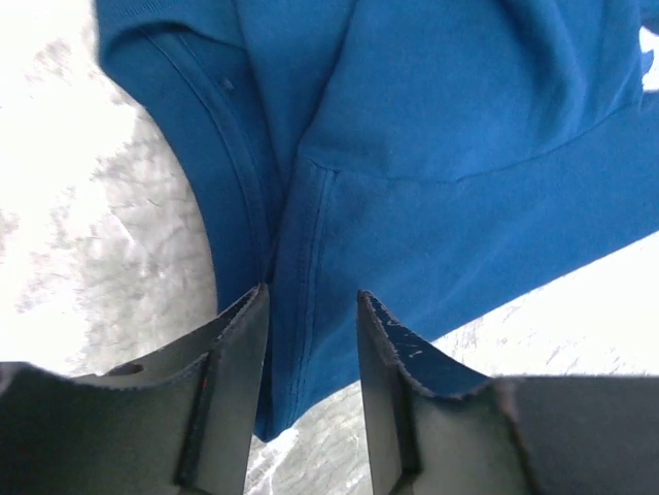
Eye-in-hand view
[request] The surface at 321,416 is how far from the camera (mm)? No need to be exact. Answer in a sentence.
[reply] It's about 207 millimeters away.
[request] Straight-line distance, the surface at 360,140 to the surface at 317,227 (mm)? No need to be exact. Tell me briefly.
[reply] 38 millimeters or so.
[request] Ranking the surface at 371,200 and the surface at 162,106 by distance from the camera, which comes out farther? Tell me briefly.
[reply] Probably the surface at 371,200.
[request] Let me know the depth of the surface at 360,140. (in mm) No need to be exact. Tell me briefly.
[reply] Close to 158 millimeters.
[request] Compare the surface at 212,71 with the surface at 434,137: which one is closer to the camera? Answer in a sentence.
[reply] The closer one is the surface at 212,71.
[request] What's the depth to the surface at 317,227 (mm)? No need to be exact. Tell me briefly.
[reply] Roughly 159 millimeters.
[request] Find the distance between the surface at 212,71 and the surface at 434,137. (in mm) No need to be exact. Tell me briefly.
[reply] Somewhere around 92 millimeters.
